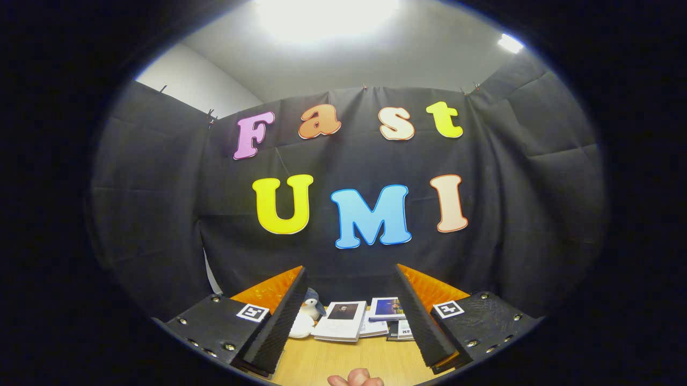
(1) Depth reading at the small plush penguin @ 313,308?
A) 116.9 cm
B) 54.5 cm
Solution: B
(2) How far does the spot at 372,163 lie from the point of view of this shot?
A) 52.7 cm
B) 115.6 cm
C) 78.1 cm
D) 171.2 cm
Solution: C
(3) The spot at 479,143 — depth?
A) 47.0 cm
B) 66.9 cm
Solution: B
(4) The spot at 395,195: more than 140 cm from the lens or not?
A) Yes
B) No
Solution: B
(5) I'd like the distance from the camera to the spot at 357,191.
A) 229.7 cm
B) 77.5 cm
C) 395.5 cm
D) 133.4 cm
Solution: B
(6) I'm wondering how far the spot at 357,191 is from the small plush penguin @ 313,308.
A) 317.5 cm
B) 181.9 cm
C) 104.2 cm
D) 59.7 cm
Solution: D
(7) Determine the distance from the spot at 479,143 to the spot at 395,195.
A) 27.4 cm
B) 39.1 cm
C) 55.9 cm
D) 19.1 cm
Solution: C
